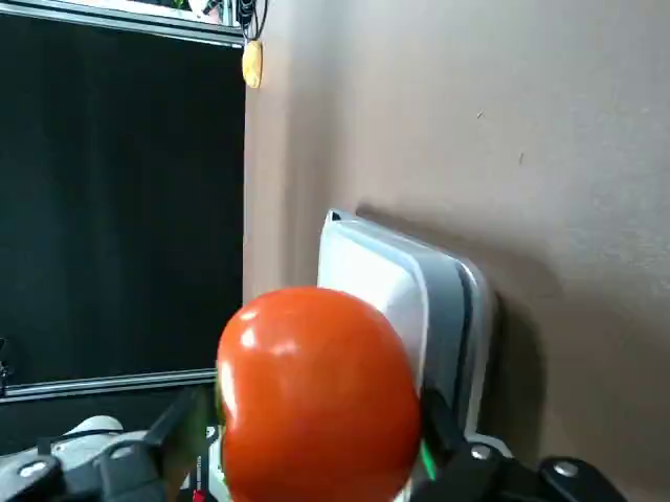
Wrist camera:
Q1. Is the gap between the camera and the spot at pixel (583, 482) smaller than 18 cm?
A1. Yes

Q2. Could you tell me how far apart the tomato located at (318, 403) and the scale located at (382, 278) really are? Tell me briefly.
A2. Best guess: 7.2 cm.

Q3. Is it the spot at pixel (310, 51) or the spot at pixel (631, 112) that's closer to the camera? Tell me briefly.
A3. Going with the spot at pixel (631, 112).

Q4. I'd like the distance from the camera to the scale located at (382, 278). Tell me briefly.
A4. About 17.4 cm.

